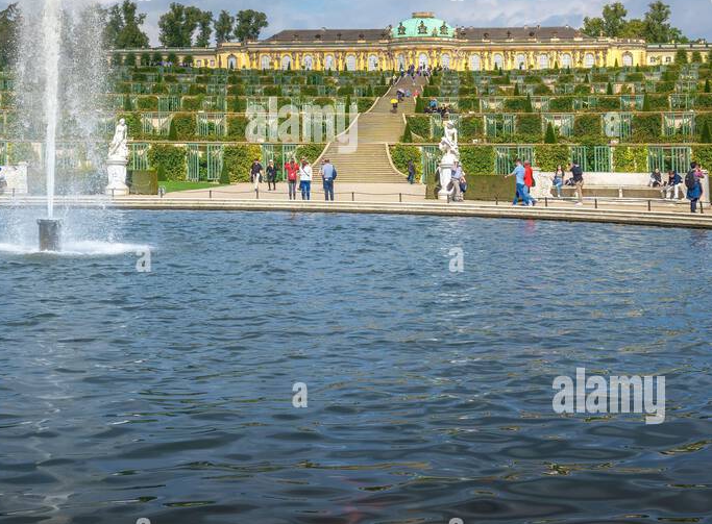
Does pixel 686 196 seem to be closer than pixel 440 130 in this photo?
Yes

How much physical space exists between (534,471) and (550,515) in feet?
3.42

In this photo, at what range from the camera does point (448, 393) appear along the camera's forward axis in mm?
11631

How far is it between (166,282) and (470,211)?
794 inches

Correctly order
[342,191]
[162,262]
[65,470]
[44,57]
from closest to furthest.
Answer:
[65,470] < [162,262] < [44,57] < [342,191]

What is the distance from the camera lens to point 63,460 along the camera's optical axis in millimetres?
9121

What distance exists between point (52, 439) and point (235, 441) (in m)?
1.75

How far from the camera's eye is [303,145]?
194 ft

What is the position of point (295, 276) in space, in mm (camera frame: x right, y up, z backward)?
(-1222, -285, -20565)

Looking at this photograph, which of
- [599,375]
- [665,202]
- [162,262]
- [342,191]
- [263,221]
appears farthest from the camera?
[342,191]

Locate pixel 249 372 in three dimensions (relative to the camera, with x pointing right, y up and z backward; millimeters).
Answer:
(-1291, -1328, -12437)

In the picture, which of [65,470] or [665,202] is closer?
[65,470]

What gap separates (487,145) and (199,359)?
44750mm

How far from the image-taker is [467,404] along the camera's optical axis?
36.6 ft

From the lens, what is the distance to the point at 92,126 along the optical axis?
220 feet

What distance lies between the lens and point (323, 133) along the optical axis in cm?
6750

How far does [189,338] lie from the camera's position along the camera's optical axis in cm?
1442

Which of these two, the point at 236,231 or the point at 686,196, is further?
the point at 686,196

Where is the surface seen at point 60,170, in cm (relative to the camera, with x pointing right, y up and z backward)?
(-1665, 515, -5655)

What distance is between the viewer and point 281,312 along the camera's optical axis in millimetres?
16511

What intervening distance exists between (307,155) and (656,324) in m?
43.7

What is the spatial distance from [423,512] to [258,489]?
1385 mm

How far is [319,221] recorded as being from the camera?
34586 millimetres
